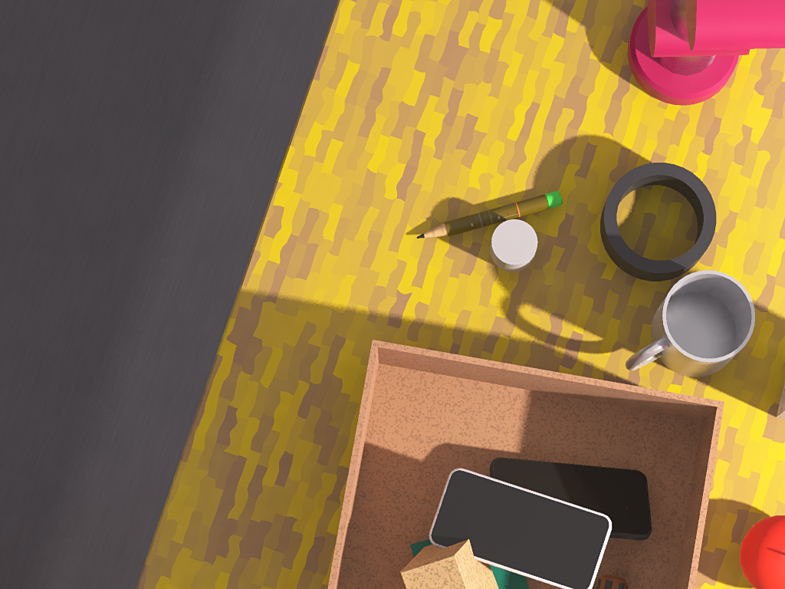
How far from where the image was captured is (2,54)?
325.8 cm

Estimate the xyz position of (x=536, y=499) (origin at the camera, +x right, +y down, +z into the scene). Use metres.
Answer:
(0.122, 0.174, 2.341)

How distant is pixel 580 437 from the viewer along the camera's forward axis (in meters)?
2.422

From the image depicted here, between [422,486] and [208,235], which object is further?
[208,235]

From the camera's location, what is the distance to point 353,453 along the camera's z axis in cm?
230.3

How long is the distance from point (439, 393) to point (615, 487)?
0.176m

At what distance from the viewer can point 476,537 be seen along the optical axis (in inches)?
92.10

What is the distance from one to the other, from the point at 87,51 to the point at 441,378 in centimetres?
99.1

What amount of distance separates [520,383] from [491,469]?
79 mm

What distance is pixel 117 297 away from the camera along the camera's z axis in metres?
3.216

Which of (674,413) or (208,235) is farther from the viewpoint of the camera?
(208,235)

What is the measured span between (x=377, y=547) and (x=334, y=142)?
36.3 cm

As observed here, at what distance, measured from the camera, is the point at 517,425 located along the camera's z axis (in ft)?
7.952

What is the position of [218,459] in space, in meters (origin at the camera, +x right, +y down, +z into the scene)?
(-0.154, 0.145, 2.423)

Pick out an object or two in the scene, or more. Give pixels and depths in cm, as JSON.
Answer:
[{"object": "marker", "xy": [496, 215], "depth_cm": 244.0}]

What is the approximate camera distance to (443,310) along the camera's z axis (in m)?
2.441

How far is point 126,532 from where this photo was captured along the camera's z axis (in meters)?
3.177

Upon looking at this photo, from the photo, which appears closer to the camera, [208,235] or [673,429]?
[673,429]
